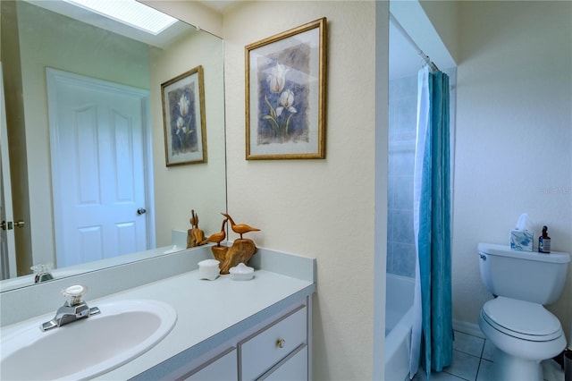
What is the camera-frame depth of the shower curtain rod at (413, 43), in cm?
162.7
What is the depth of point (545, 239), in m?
1.83
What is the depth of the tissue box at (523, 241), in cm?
189.2
